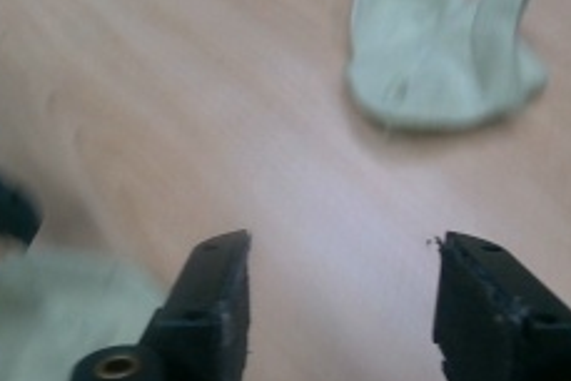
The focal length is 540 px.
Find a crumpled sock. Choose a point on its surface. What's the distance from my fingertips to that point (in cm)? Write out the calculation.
Where the fingertips would meet: at (333, 285), depth ≈ 11.2 cm
Crumpled sock: at (442, 48), depth ≈ 24.9 cm
Ahead = object depth - fingertip depth = 24.9 - 11.2 = 13.7 cm
Right of the fingertips ≈ 6.1 cm
Down from the fingertips ≈ -10.1 cm
Total distance = √(ahead² + right² + down²) = √(13.7² + 6.1² + (-10.1)²) = 18.1 cm
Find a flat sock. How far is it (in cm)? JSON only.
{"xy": [48, 329], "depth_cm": 19.6}
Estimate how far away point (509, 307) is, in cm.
7.7
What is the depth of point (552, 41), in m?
0.265
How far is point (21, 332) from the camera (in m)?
0.196
